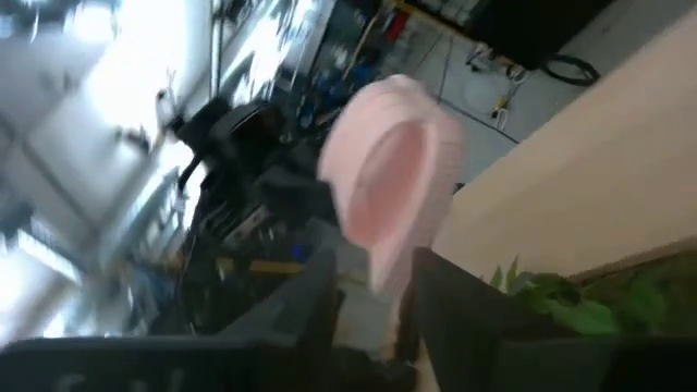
Operator: In this image, which is closer: pixel <204, 59> or pixel <296, 146>?
Robot: pixel <296, 146>
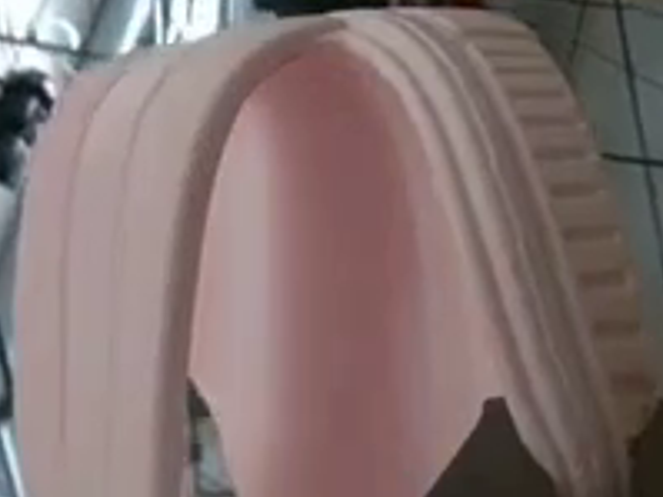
Operator: In this image, which is closer: pixel <471, 465> or pixel <544, 218>?
Robot: pixel <471, 465>
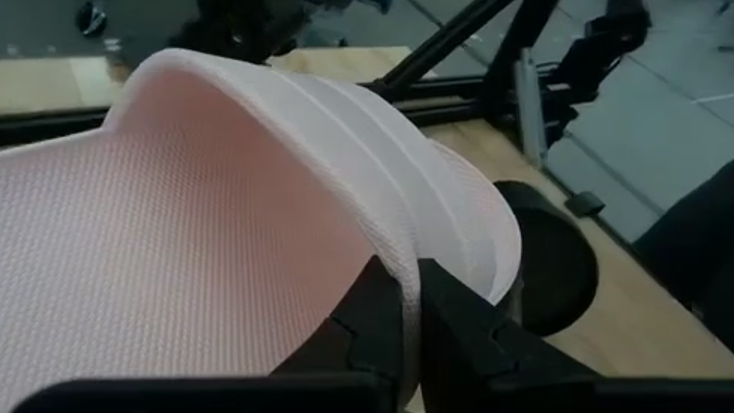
Operator: In this image, which is closer: pixel <303, 256> or pixel <252, 86>?
Robot: pixel <252, 86>
